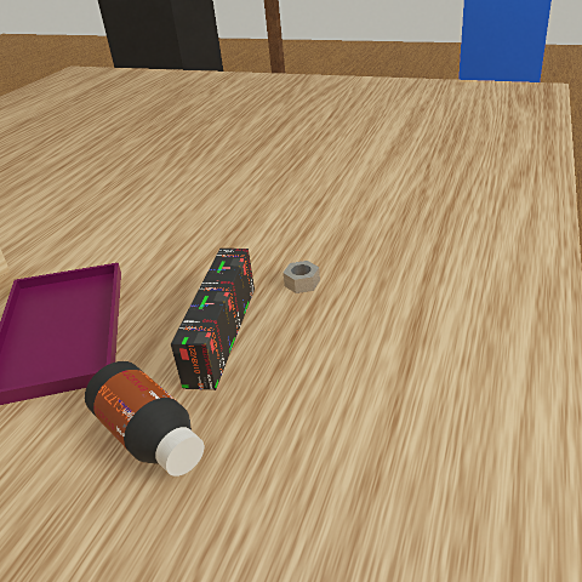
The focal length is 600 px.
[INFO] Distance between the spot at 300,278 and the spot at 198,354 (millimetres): 155
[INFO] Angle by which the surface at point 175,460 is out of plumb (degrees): 1
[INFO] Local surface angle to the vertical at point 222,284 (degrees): 90
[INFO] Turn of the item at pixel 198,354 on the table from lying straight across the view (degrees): 80
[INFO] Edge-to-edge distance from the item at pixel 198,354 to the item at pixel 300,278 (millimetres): 30
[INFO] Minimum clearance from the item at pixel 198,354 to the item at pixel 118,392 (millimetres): 23
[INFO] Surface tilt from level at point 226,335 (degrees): 90
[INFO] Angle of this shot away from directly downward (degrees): 56
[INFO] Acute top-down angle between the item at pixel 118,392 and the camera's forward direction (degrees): 38
